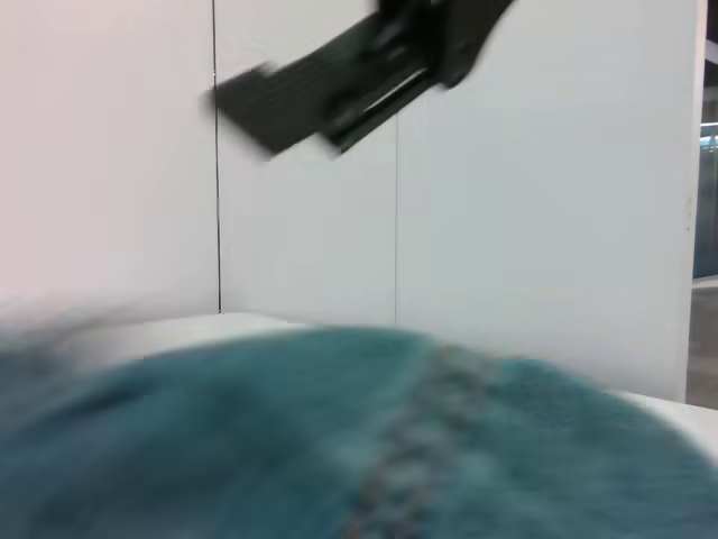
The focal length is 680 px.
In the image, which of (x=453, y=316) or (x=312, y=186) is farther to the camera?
(x=312, y=186)

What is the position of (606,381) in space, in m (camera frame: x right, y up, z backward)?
(0.290, -0.123, -0.785)

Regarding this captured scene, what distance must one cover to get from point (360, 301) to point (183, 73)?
50.2cm

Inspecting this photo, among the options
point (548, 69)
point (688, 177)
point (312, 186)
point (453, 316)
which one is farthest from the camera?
point (312, 186)

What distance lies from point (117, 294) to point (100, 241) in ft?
0.29

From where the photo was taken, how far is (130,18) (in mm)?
1085

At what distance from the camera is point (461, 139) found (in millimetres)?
901

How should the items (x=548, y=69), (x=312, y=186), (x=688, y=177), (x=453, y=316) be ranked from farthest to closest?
(x=312, y=186), (x=453, y=316), (x=548, y=69), (x=688, y=177)

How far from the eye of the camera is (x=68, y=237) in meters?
1.02

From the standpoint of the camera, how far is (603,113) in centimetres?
77.6

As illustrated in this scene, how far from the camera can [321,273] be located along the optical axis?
1.09 meters

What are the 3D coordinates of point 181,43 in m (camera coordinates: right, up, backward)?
(-0.287, 0.388, -1.160)

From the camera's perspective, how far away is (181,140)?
1.17 metres

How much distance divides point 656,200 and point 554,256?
0.13 m

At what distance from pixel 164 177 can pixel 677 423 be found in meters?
0.85

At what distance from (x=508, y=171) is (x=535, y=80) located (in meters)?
0.11

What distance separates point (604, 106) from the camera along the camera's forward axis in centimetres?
77.4

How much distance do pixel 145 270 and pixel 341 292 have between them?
0.33 meters

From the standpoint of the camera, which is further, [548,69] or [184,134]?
[184,134]

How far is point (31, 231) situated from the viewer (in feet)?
3.21

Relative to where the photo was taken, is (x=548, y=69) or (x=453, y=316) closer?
(x=548, y=69)

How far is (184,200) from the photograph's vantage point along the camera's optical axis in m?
1.18

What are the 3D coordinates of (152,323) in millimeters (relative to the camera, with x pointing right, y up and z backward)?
(-319, -81, -1095)
